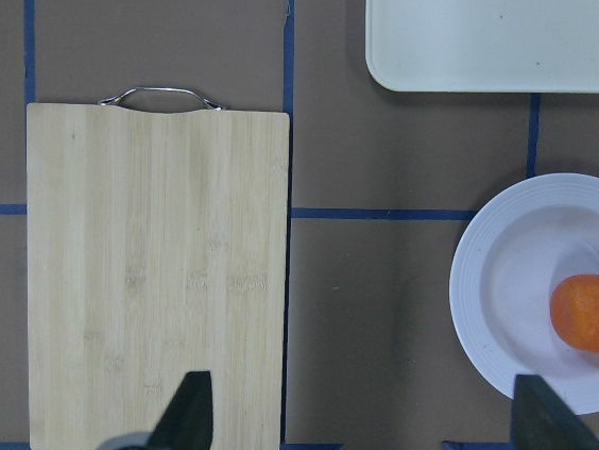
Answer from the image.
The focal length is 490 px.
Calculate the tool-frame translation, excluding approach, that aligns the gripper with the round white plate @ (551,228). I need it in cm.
right by 21.2 cm / up by 1.0 cm
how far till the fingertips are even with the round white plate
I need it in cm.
32.2 cm
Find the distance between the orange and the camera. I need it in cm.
44.3 cm
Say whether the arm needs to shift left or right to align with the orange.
right
